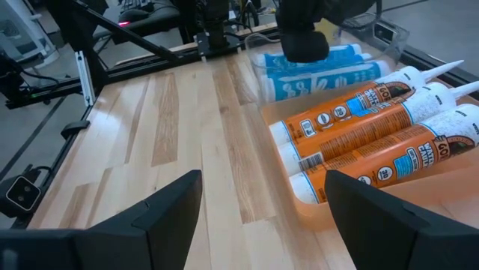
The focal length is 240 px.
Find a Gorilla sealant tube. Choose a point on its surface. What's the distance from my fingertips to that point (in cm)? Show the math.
Where the fingertips would meet: pixel (263, 174), depth: about 10.9 cm
Gorilla sealant tube: pixel (409, 150), depth: about 25.3 cm
Ahead = object depth - fingertip depth = 25.3 - 10.9 = 14.4 cm
Right of the fingertips: about 16.9 cm
Down from the fingertips: about 0.0 cm
Straight-line distance = sqrt(ahead^2 + right^2 + down^2) = sqrt(14.4^2 + 16.9^2 + 0.0^2) = 22.2 cm
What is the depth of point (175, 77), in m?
0.67
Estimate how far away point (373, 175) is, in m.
0.25
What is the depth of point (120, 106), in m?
0.61
